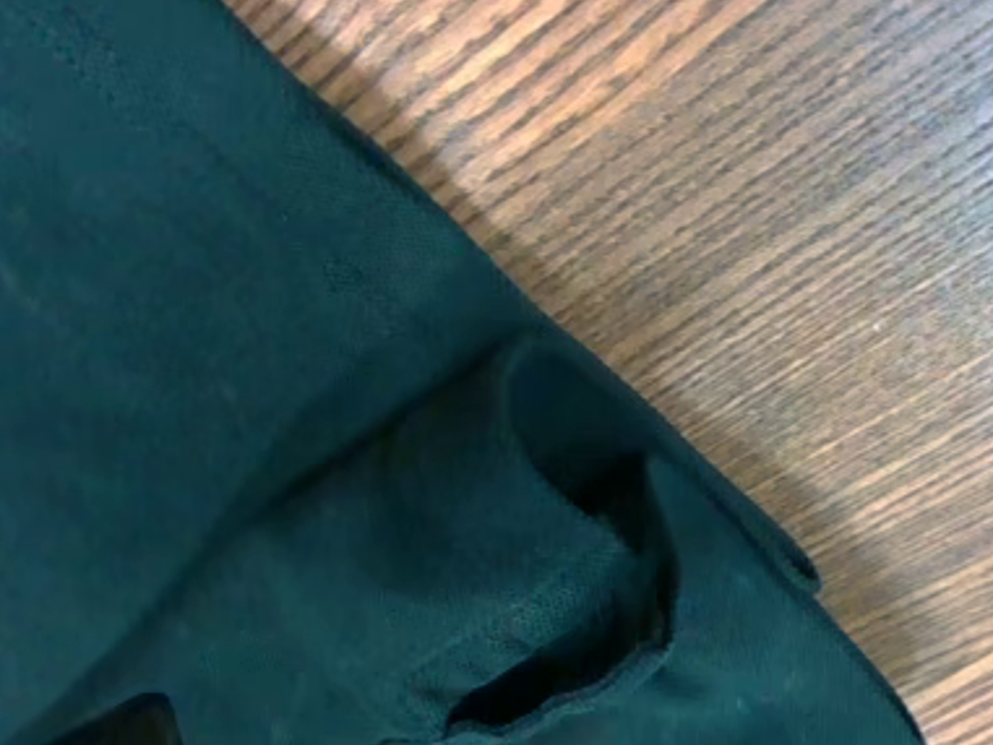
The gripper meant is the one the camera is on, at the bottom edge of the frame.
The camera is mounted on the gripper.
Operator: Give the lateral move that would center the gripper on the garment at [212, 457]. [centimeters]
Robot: From here, 6.7 cm left.
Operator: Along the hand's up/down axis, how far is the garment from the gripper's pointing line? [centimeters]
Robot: 0.8 cm up relative to the gripper axis.
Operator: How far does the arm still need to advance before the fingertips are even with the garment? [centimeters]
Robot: Around 5.6 cm forward.
